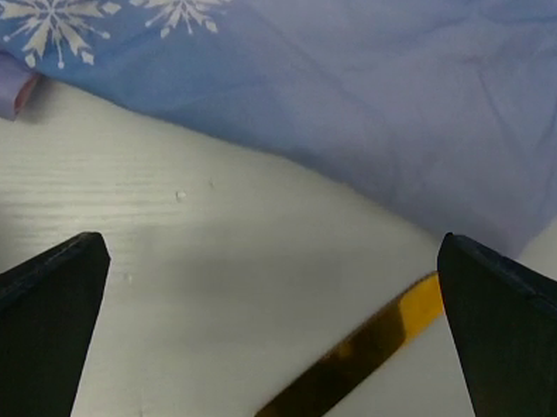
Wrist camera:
> Compute the distance along the gripper's forward axis from the finger tips to the crumpled blue snowflake cloth located at (x=385, y=13). (Unit: mm)
Roughly 111 millimeters ahead of the tips.
> Estimate the left/right move needed to align the gripper with the gold-bladed knife located at (x=344, y=374). (Unit: mm)
28 millimeters right or so.
> Measure the sideways offset of the crumpled blue snowflake cloth located at (x=385, y=13) from the jaws. (Unit: mm)
46 millimeters right, roughly.
